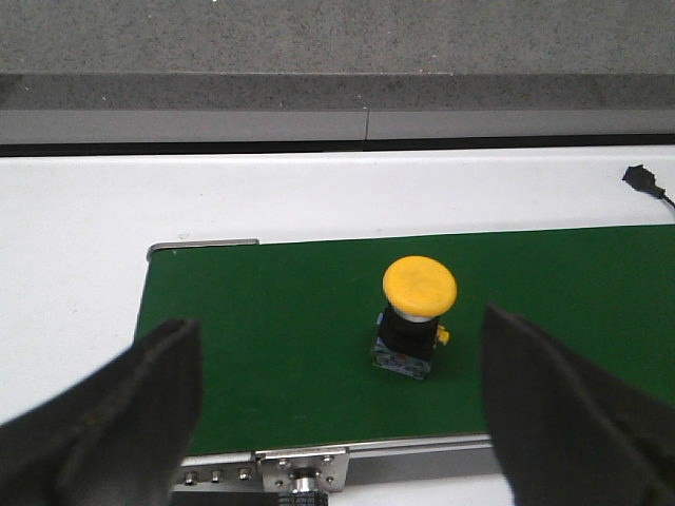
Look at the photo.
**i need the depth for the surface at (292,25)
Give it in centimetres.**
54.9 centimetres

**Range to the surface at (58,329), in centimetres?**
40.1 centimetres

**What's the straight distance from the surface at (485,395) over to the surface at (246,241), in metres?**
0.286 metres

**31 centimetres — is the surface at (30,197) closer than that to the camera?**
No

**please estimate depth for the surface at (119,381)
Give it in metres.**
0.080 metres

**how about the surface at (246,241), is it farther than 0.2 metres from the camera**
Yes

